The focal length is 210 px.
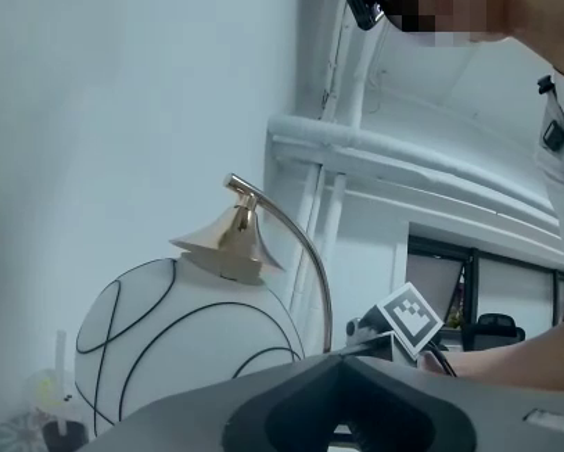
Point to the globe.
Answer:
[183,340]

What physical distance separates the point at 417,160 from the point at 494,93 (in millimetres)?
1657

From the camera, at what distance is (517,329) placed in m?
0.797

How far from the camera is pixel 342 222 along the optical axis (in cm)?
156.1

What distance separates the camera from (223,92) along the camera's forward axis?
29.34 inches

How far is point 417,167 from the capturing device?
1.242 m

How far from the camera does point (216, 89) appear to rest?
0.695m

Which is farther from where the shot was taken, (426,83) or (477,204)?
(426,83)

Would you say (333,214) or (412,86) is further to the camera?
(412,86)

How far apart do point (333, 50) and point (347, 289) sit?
1.777 metres

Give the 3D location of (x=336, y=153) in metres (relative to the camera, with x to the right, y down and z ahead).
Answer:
(0.350, -0.499, 1.350)

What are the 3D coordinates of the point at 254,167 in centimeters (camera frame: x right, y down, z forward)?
(-16.7, -34.5, 123.5)

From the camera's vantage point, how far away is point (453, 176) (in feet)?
3.952

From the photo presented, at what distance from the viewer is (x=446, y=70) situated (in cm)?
139.3

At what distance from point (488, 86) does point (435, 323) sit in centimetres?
268.5

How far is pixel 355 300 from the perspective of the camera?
4.408ft

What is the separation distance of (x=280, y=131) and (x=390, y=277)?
4.208 feet
